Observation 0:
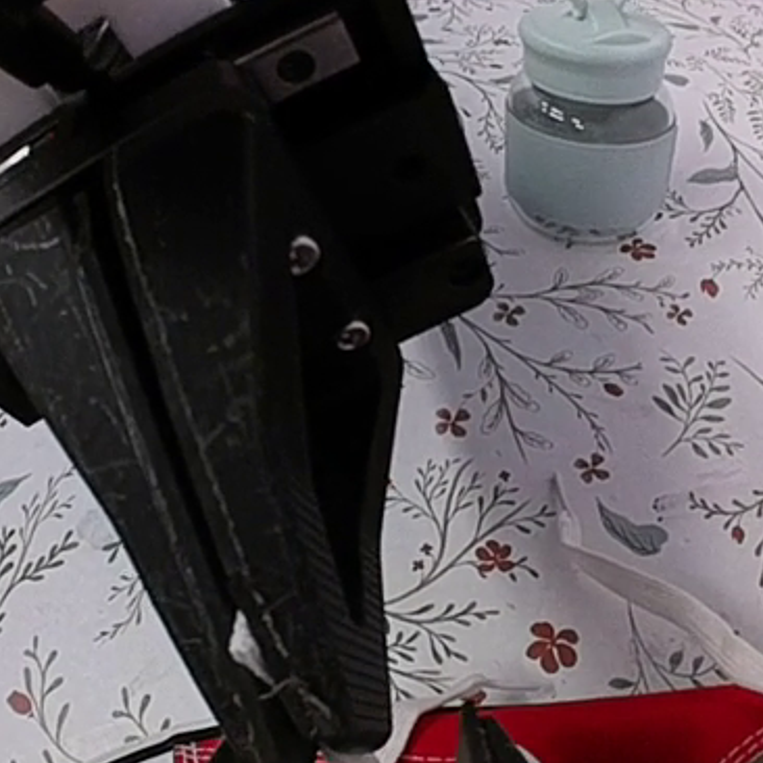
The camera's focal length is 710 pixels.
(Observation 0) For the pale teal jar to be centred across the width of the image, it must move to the left.
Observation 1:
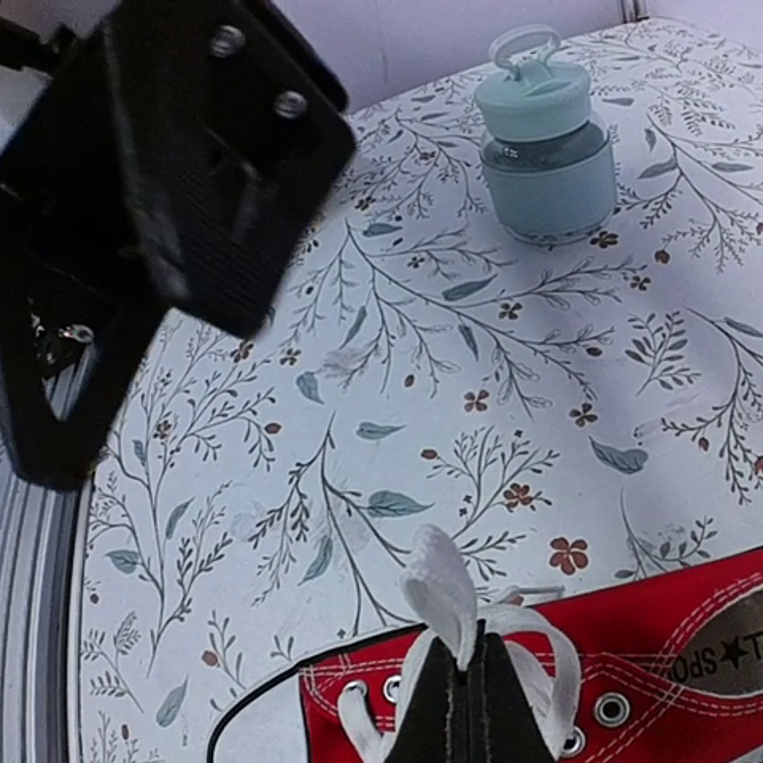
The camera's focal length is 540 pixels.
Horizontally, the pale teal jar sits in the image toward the right.
